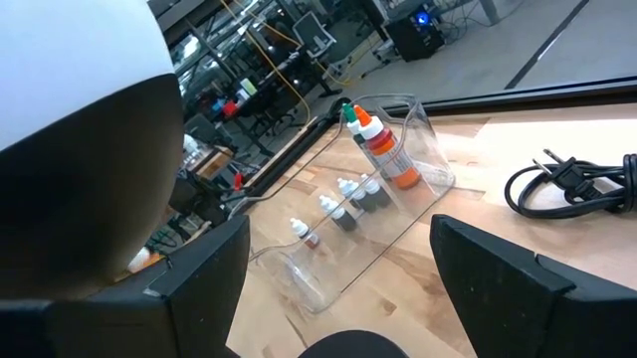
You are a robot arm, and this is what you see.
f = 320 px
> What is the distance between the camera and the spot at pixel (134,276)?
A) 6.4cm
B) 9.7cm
A
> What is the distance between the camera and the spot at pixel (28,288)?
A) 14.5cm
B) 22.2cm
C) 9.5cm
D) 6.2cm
C
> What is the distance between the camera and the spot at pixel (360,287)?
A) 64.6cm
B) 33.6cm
B
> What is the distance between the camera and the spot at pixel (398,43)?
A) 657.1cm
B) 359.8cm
B
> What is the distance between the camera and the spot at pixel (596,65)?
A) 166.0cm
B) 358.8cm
A
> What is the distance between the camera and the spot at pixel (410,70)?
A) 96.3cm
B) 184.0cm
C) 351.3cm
C
